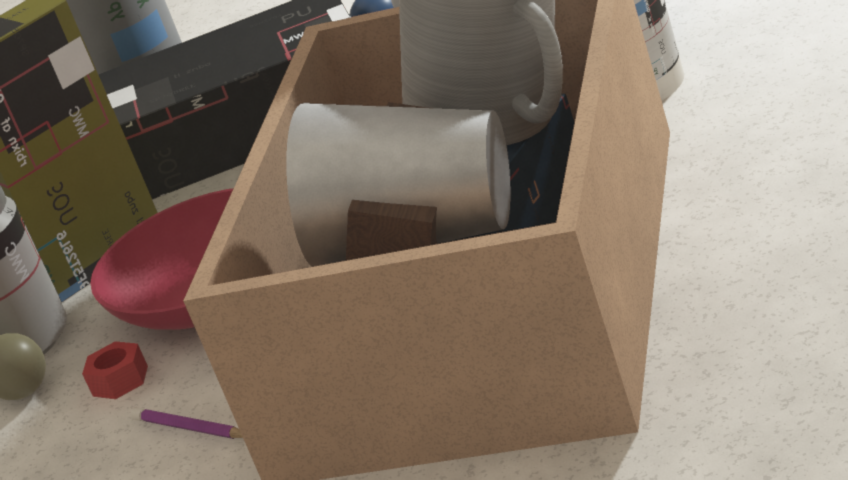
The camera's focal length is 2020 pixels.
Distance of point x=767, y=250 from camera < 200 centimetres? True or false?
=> True.
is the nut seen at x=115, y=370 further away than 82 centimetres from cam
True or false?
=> True.
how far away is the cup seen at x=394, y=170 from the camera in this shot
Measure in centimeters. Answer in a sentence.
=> The camera sees the cup seen at x=394, y=170 at a depth of 102.5 centimetres.
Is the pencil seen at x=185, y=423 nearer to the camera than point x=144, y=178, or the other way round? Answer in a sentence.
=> Between point x=144, y=178 and the pencil seen at x=185, y=423, the lens is nearest to the pencil seen at x=185, y=423.
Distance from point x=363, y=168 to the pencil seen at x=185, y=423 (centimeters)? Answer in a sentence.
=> The estimated distance from point x=363, y=168 to the pencil seen at x=185, y=423 is 19.4 centimetres.
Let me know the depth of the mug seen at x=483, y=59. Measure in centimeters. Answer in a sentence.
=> The mug seen at x=483, y=59 has a depth from the camera of 108.9 centimetres.
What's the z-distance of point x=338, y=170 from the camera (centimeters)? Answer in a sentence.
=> From where the picture was taken, point x=338, y=170 is about 102.8 centimetres away.
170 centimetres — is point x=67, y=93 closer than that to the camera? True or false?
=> True.
